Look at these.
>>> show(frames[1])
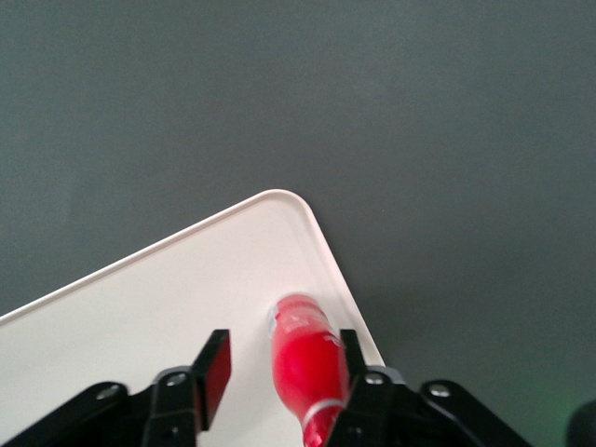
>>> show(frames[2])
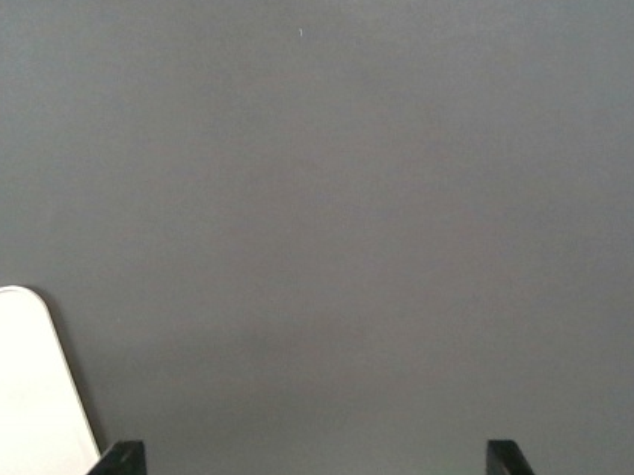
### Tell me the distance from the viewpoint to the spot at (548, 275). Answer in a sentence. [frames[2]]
The spot at (548, 275) sits 0.613m from the camera.

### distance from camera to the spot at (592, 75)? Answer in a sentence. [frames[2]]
The spot at (592, 75) sits 0.572m from the camera.

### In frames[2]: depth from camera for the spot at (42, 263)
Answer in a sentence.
The range from the camera to the spot at (42, 263) is 0.617m.

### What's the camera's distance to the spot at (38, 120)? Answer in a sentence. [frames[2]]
Seen from the camera, the spot at (38, 120) lies at a depth of 0.588m.

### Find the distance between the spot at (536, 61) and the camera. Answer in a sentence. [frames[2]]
The distance between the lens and the spot at (536, 61) is 0.570m.

